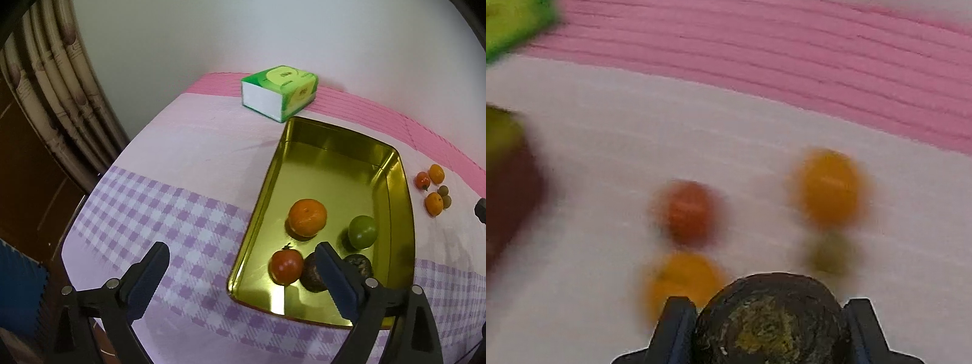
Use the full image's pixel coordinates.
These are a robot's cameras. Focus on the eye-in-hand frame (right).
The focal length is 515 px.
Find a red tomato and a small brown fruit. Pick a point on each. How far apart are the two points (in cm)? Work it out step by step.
Red tomato: at (688, 211), depth ≈ 23.1 cm
Small brown fruit: at (834, 252), depth ≈ 21.6 cm
Offset across the image ≈ 6.6 cm
Depth offset = 23.1 - 21.6 = 1.5 cm
Distance = √(offset across the image² + depth offset²) = √(6.6² + 1.5²) = 6.8 cm
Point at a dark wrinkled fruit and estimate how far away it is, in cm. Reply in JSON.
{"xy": [768, 350], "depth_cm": 10.2}
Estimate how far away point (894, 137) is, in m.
0.294
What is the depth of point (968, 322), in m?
0.209
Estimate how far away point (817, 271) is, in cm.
21.4
